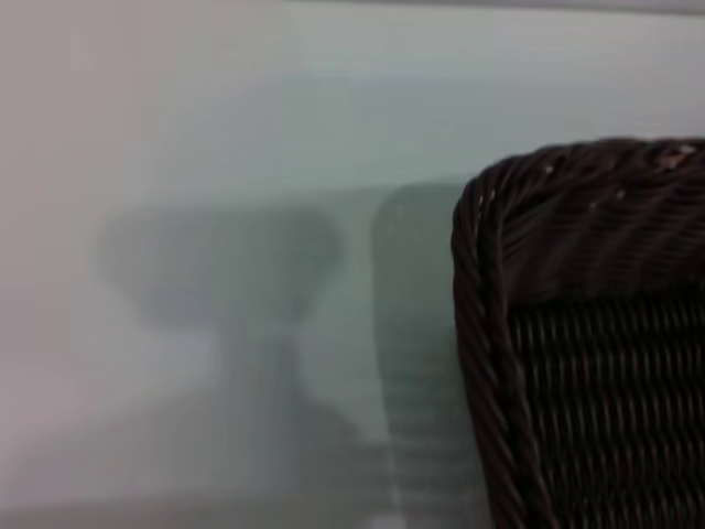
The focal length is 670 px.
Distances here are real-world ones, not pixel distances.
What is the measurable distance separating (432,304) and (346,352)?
0.058 meters

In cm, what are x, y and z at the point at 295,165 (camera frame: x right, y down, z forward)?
(-2.9, -6.1, 39.9)

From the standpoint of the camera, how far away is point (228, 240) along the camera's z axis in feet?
1.232

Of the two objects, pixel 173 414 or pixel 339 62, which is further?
pixel 339 62

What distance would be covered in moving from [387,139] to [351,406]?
0.166m

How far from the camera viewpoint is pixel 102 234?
365mm

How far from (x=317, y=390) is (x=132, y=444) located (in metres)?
0.095

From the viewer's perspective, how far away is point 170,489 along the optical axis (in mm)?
325

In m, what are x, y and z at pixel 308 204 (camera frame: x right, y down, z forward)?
(-0.021, -0.037, 0.391)

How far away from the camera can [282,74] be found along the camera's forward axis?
42.1 centimetres

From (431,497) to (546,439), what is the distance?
2.72 inches

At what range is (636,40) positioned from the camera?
479 millimetres

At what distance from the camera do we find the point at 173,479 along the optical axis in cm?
32.7

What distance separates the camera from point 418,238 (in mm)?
396

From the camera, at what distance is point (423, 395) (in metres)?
0.363

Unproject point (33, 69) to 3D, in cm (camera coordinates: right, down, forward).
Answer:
(-18.1, -11.5, 39.4)

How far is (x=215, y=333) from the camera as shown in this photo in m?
0.356

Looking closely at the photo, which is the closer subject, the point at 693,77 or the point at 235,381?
the point at 235,381

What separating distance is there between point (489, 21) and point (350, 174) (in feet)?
0.524

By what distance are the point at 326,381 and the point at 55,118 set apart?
21.5 cm
